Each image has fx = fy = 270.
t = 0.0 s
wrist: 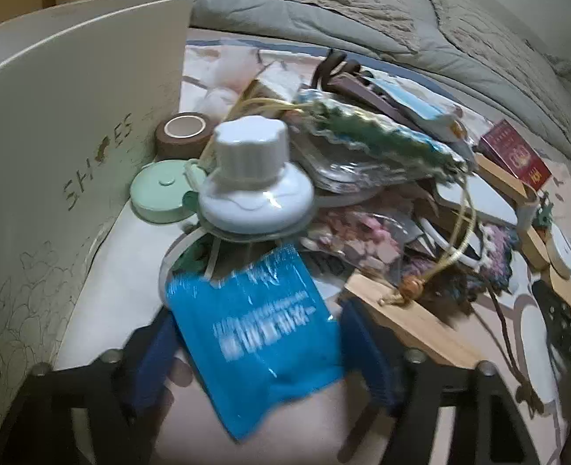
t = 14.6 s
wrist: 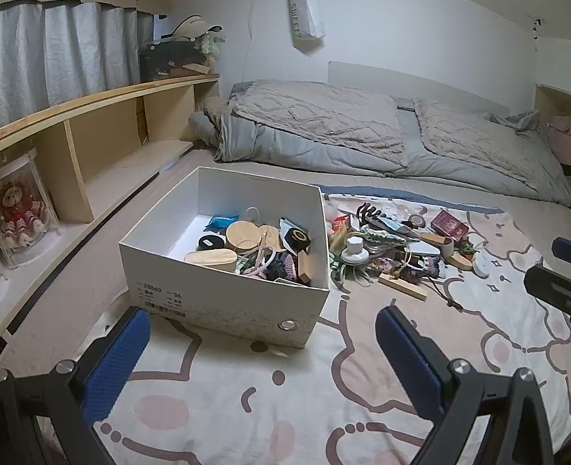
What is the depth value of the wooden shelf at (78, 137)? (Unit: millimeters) About 646 millimetres.
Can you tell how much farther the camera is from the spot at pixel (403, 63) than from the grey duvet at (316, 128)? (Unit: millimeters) Around 144 millimetres deeper.
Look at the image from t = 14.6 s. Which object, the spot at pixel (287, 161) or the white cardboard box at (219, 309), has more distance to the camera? The spot at pixel (287, 161), it's more distant.
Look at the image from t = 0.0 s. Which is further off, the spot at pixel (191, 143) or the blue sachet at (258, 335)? The spot at pixel (191, 143) is the more distant one.
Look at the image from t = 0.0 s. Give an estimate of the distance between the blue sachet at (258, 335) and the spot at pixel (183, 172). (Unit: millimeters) It comes to 112 millimetres.
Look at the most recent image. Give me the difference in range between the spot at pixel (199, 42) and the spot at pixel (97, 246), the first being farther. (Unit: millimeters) Around 456 millimetres deeper.
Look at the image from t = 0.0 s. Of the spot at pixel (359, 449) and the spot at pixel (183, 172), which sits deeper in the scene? The spot at pixel (183, 172), it's more distant.
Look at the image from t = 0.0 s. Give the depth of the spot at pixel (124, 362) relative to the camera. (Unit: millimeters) It's roughly 66 millimetres from the lens.
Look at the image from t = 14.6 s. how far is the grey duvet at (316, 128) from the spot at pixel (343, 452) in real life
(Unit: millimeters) The distance is about 966 millimetres.
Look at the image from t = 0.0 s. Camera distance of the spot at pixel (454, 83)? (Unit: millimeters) Around 532 millimetres.
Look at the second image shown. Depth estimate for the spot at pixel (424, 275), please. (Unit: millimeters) Maybe 485 millimetres.
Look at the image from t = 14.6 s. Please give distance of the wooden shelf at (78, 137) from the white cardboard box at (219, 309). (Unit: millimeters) Around 779 millimetres.
